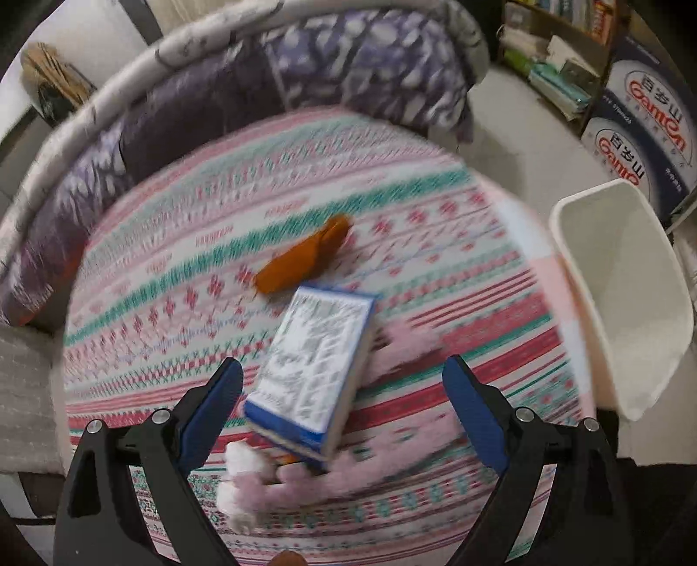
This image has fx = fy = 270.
From where the camera stands, is point (159,258) or point (289,129) closer?
Point (159,258).
How far off is point (324,423) from whoever took this picture? I need it in cm.
Approximately 12.4 cm.
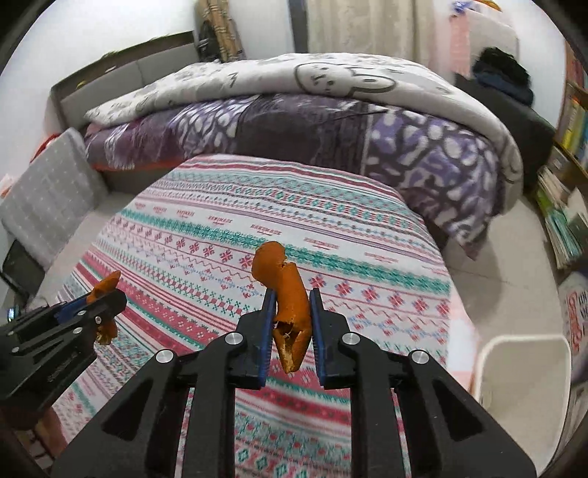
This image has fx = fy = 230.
From where the camera stands, is point (200,70) or point (311,229) closer?
Point (311,229).
How far off is point (412,118) from whoever took this picture? I need it in cm.
Approximately 31.3 cm.
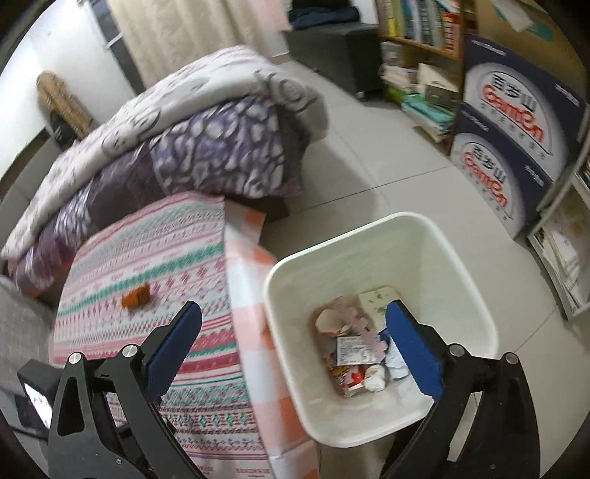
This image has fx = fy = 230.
From where the camera stands, is point (134,330) or point (317,176) closer?
Point (134,330).
How far off is point (231,348) from whoever took this picture? I need it in cm.
Approximately 22.3 cm.
